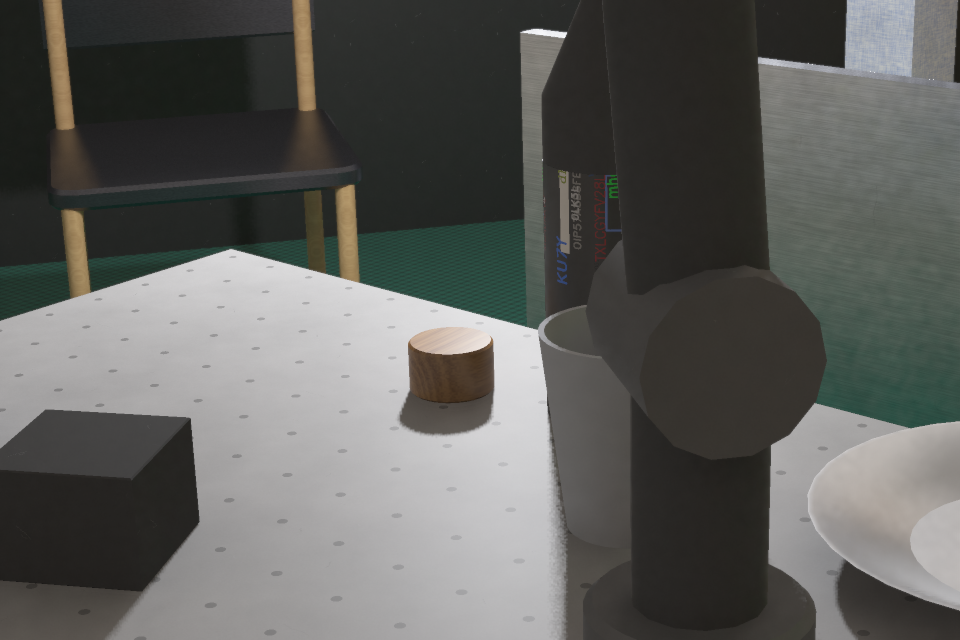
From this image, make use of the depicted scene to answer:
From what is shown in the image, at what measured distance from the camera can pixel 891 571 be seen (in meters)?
0.840

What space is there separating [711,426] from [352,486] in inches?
12.53

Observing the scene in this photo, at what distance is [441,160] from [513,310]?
0.601 metres

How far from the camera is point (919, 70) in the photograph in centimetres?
317.6

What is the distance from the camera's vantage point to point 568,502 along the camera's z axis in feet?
2.995

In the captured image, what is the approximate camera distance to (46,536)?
2.871 feet

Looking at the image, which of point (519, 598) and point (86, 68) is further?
point (86, 68)

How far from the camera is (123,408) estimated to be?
109.8 centimetres

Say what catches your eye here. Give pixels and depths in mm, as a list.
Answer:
- box [95, 498]: 862 mm

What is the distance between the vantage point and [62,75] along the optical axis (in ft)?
9.343

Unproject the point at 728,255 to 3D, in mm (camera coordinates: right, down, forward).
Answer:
(94, -24, 701)

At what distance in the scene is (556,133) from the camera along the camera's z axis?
99.8cm

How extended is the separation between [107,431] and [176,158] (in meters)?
1.809

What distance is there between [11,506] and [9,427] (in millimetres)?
209

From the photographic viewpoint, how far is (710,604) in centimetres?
74.8

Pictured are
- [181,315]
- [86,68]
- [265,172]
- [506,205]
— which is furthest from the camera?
[506,205]

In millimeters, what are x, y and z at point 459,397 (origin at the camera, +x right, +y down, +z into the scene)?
(-12, 46, 1088)

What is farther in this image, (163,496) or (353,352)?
(353,352)
